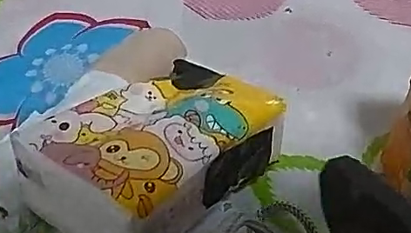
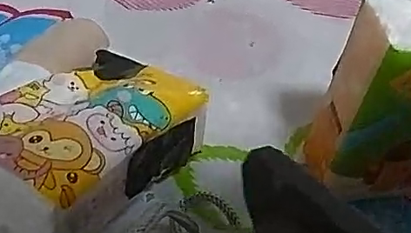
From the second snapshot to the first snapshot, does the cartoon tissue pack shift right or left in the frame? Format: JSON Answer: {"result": "right"}
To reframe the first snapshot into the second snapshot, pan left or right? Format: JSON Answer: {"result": "right"}
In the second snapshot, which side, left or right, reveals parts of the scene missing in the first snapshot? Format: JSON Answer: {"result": "right"}
